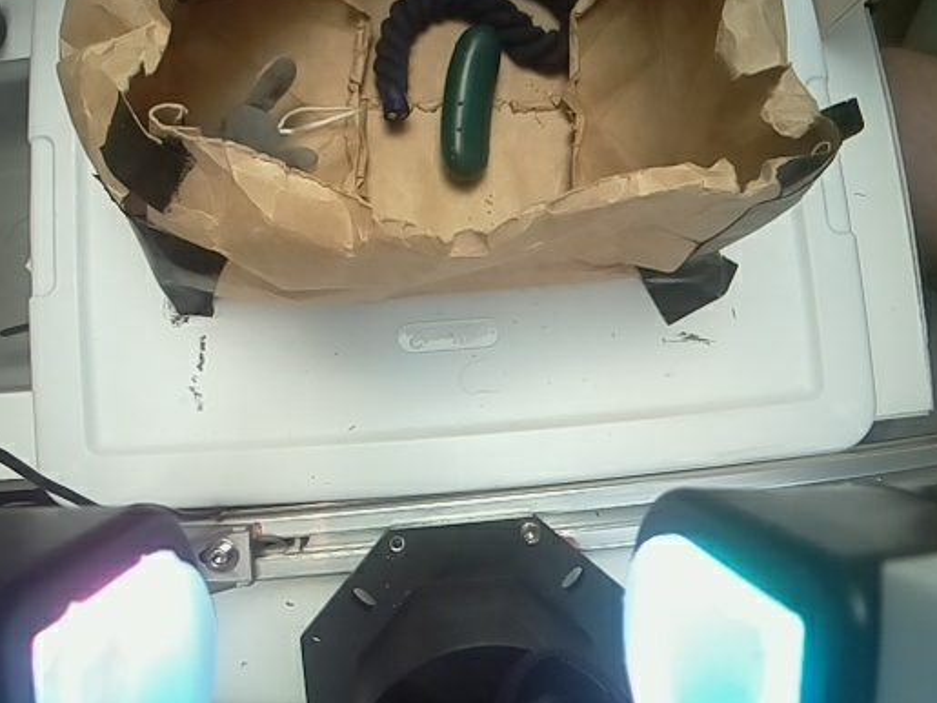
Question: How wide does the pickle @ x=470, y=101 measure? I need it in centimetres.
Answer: Just about 2.3 cm.

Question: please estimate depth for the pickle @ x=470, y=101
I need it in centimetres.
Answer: About 27.7 cm from the camera.

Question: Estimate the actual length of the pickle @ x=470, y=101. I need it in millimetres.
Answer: Approximately 75 mm.

